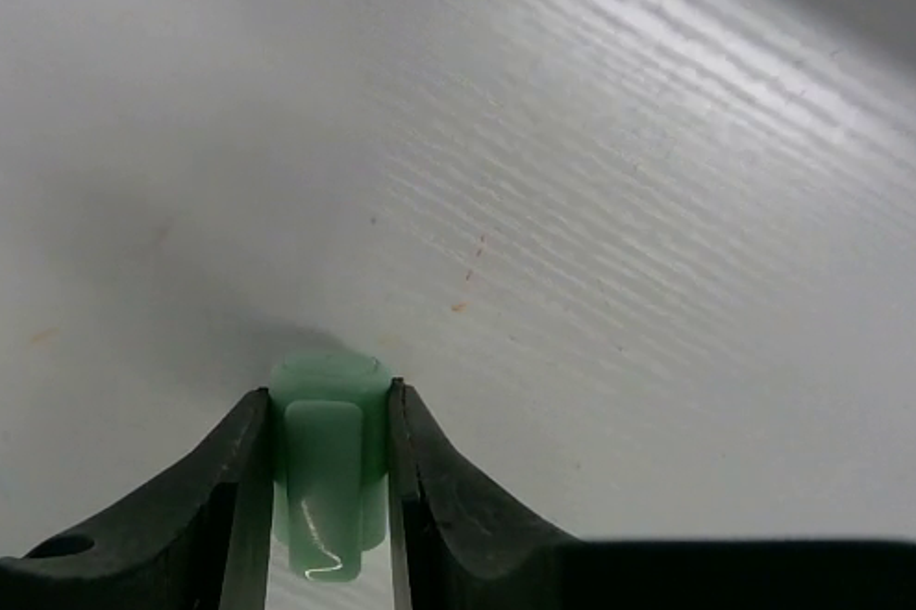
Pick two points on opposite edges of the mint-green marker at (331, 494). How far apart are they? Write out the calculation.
True size ≈ 4.7 cm
Opposite edges: (331, 352), (331, 581)
Size in the image = 581 - 352 = 229 px
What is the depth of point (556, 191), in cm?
15.4
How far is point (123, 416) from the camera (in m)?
0.170
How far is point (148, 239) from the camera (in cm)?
15.8
